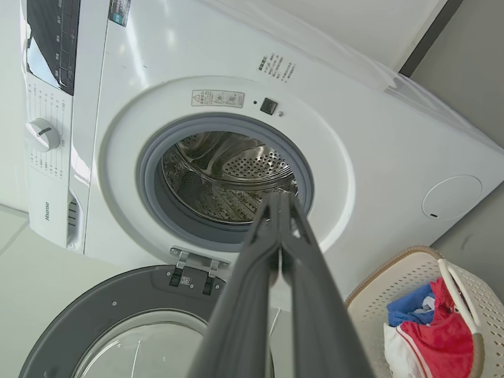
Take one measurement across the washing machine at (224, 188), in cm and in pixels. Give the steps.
Physical size ≈ 90.8 cm
Edges: (29, 186), (490, 192)
Apparent size = √((490 - 29)² + (192 - 186)²) = 461 px
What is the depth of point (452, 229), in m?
0.622
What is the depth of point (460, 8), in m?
0.846
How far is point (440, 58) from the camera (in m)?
0.862
